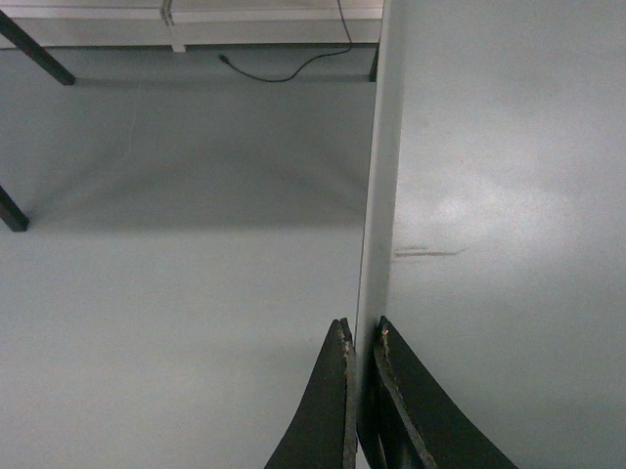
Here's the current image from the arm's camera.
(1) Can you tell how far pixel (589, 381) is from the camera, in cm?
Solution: 10.1 cm
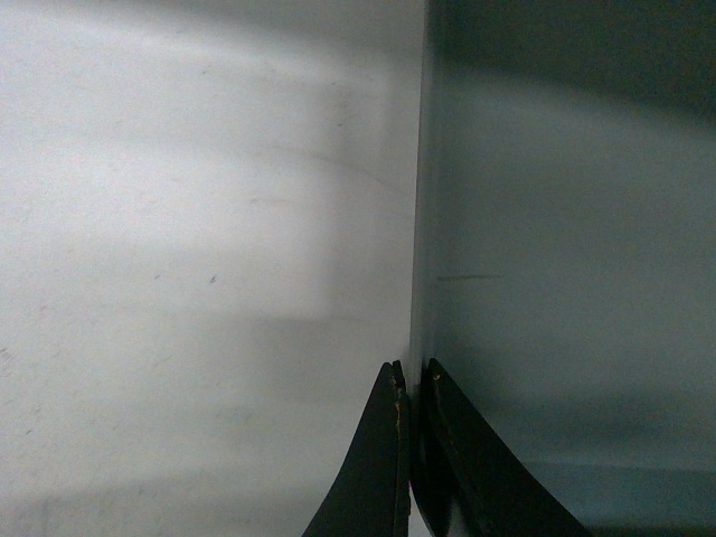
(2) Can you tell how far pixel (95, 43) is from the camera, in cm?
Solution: 10.3 cm
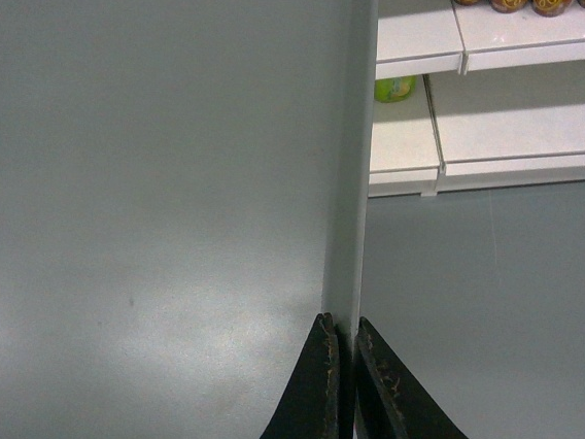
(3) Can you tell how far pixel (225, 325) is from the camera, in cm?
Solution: 10.7 cm
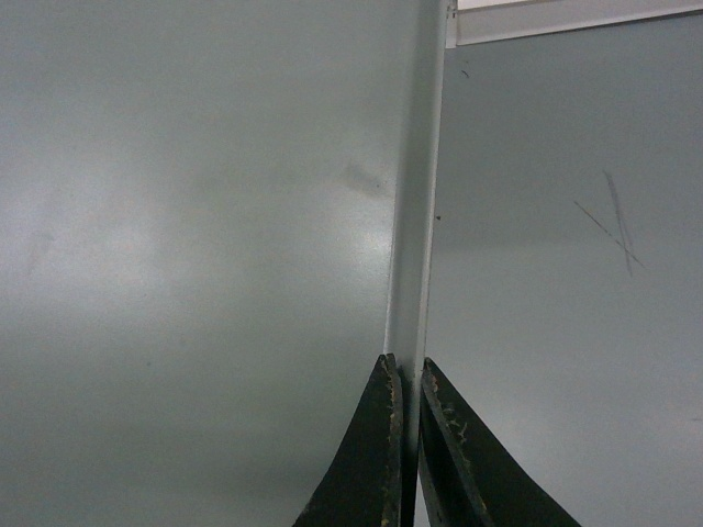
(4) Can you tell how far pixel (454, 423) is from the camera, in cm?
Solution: 7.6 cm
